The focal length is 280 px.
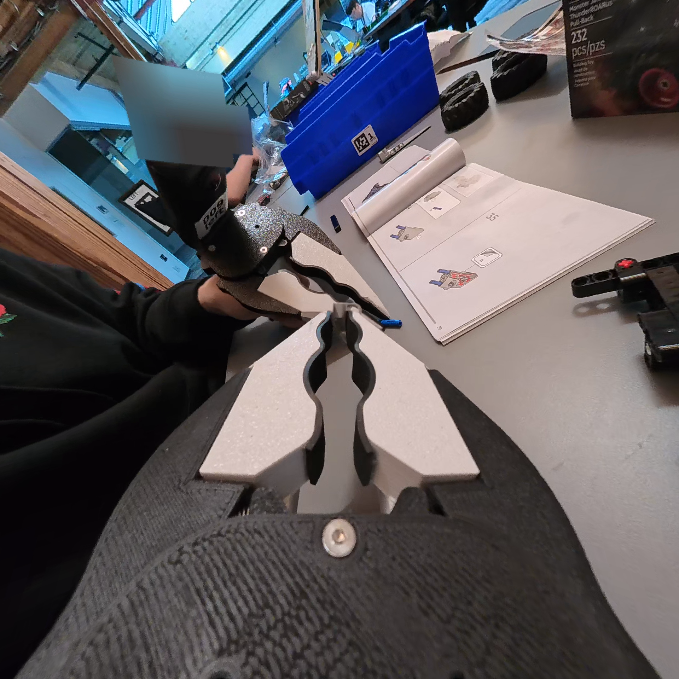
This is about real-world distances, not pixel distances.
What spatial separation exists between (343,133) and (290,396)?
1.804ft

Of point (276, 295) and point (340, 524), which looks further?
point (276, 295)

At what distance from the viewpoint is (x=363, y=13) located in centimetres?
352.2

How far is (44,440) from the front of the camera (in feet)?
0.675

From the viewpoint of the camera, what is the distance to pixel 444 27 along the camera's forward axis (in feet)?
10.162

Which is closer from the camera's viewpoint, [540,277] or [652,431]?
[652,431]

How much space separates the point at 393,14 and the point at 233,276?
145.24 inches

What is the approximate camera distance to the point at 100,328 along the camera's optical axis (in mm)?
336

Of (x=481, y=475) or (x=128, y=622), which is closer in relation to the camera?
(x=128, y=622)

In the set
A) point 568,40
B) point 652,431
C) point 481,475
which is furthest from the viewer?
point 568,40

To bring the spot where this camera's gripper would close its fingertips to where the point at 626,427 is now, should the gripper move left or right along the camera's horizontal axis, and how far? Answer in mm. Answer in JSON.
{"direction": "right", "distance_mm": 112}

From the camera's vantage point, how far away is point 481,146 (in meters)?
0.312

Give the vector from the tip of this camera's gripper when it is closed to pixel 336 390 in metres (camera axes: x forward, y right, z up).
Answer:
(0.064, -0.002, -0.053)

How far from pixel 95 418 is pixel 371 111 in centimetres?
56.5

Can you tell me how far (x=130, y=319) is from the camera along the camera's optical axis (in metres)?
0.391

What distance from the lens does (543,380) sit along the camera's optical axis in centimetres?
13.9

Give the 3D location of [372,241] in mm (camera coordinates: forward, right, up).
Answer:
(312, 37, 107)

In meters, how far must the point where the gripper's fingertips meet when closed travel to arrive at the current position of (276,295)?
0.087

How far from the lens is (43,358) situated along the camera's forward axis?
0.252 metres

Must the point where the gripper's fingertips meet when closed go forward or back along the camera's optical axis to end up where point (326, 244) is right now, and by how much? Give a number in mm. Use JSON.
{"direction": "forward", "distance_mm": 83}

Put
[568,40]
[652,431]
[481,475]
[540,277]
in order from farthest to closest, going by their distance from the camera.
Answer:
[568,40] → [540,277] → [652,431] → [481,475]

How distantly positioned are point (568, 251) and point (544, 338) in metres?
0.065

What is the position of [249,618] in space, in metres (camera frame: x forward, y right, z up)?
(0.041, -0.013, -0.040)

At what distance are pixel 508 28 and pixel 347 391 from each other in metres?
0.729

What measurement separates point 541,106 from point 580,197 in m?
0.180

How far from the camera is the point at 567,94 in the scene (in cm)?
27.4

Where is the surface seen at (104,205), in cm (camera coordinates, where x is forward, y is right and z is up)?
(428.7, -354.2, 202.0)
